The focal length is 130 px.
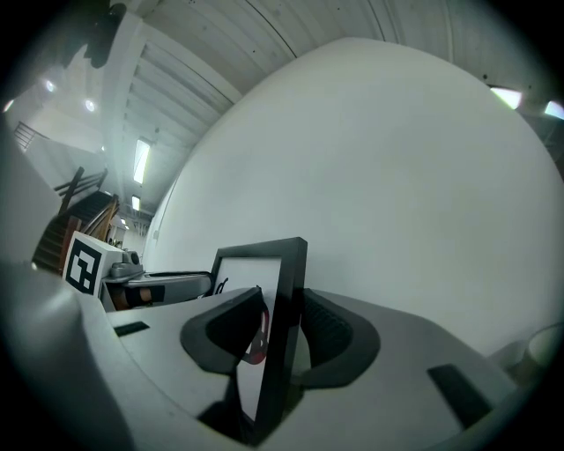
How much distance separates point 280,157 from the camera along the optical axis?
0.761 feet

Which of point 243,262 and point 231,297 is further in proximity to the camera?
point 243,262

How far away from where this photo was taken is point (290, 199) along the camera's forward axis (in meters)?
0.185

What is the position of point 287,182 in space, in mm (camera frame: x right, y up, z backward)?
(10, 64, -199)

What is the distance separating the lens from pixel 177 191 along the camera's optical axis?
927mm

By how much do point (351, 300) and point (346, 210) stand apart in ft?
0.301

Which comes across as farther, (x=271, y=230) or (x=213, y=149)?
(x=213, y=149)

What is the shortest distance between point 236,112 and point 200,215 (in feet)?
2.489

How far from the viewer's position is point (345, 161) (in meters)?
0.152

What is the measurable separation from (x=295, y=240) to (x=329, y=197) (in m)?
0.073

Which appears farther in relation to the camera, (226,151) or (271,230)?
(226,151)

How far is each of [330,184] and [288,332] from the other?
16.2 centimetres

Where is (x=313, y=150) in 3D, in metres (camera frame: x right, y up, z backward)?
(0.051, 0.116, -0.191)

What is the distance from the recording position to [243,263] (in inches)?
5.51

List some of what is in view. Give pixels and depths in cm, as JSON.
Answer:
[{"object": "white wall", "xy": [397, 177], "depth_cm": 11.0}]

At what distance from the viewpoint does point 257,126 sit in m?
0.359

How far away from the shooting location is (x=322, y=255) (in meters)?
0.134

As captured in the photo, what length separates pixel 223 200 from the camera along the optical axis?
31.0 cm
